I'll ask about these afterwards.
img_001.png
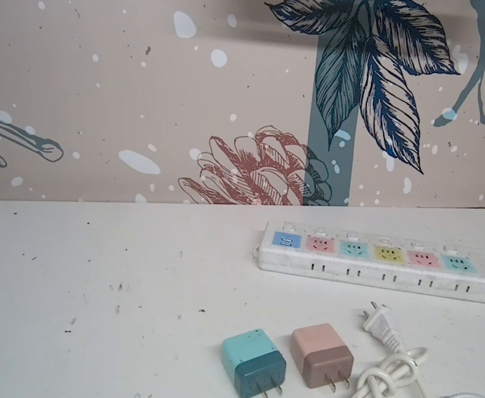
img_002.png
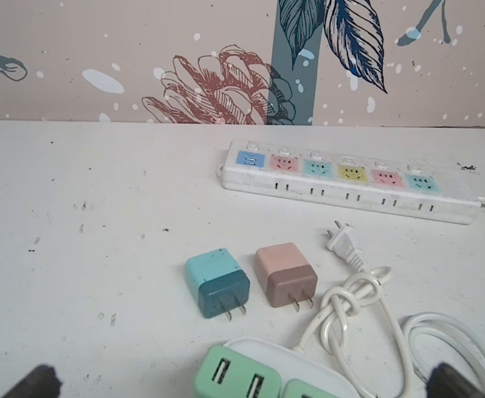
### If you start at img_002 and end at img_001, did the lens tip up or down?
up

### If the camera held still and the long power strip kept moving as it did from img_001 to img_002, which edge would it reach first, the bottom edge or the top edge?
the top edge

